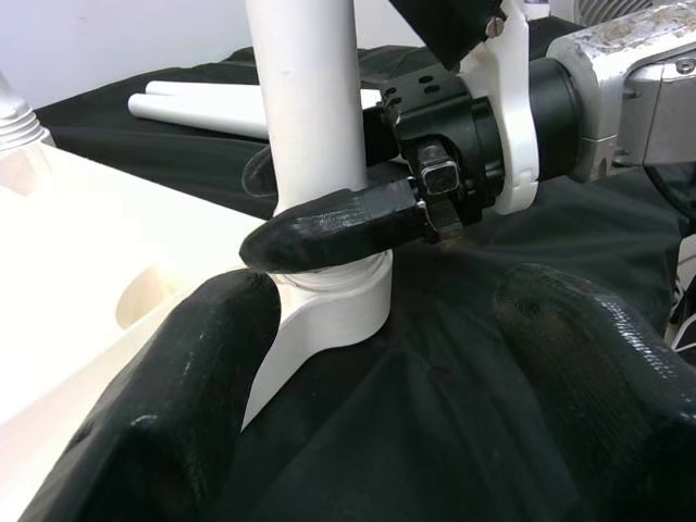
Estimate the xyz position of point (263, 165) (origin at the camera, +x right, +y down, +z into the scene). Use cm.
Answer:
(-4.2, -4.5, 21.0)

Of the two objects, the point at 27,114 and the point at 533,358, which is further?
the point at 27,114

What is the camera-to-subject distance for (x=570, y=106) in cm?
15.1

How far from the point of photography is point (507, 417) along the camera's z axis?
0.170m

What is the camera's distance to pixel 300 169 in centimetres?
15.9

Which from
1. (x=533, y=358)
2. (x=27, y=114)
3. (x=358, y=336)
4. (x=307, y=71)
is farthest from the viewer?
(x=27, y=114)

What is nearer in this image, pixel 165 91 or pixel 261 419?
pixel 261 419

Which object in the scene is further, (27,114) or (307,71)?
(27,114)

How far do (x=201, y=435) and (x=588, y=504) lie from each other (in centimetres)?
6.0

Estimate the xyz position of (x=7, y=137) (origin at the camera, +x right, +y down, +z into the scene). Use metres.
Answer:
(-0.282, -0.100, 0.359)

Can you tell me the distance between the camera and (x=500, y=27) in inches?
5.05

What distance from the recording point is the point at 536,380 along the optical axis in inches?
3.30

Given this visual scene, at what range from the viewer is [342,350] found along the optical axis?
20.8cm

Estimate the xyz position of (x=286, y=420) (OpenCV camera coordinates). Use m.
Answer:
(-0.027, 0.066, 0.182)

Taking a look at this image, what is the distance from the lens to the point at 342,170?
16.0cm

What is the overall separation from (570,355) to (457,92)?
0.361 ft

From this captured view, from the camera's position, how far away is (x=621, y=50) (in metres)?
0.142

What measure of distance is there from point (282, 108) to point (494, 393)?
0.446ft

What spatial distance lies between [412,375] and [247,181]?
0.120 metres

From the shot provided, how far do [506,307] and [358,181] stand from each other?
85 mm

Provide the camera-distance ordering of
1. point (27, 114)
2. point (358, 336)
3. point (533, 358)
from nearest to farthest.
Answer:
1. point (533, 358)
2. point (358, 336)
3. point (27, 114)

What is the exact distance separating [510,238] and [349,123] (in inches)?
5.86

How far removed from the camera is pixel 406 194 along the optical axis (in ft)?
0.468
